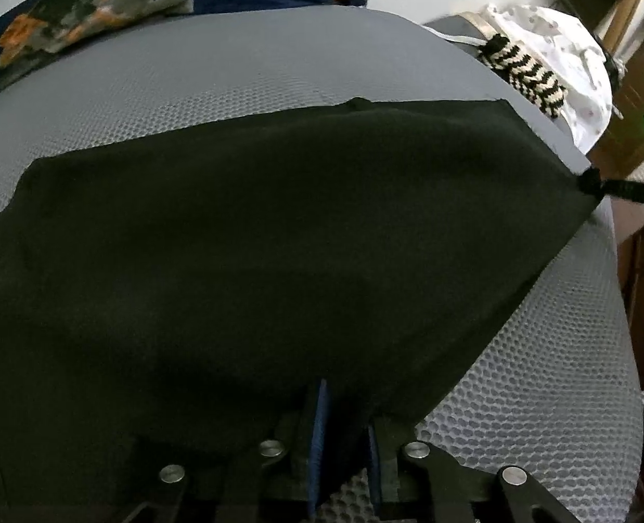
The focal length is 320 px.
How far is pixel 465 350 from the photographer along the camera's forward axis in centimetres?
14.7

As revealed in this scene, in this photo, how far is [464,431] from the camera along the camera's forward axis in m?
0.12

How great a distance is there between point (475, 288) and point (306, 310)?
3.88 inches

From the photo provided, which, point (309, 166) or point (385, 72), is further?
point (385, 72)

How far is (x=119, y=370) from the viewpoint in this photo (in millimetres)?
105

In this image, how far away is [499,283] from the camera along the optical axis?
0.573ft

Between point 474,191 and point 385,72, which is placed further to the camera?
point 385,72

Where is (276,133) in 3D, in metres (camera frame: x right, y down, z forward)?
(-0.028, -0.078, 0.183)

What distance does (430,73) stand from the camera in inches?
14.28

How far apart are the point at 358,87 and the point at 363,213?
0.17 m

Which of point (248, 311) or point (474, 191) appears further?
point (474, 191)

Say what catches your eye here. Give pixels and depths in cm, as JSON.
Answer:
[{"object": "grey bed", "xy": [539, 368], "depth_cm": 14.5}]

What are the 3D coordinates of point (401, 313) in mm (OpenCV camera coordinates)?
(38, 24, 148)

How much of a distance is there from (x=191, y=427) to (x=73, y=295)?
0.08 metres

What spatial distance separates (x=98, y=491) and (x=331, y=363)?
11.3 centimetres

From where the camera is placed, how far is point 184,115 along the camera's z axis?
0.20 m

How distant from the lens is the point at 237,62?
0.860 ft

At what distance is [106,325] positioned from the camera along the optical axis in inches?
4.36
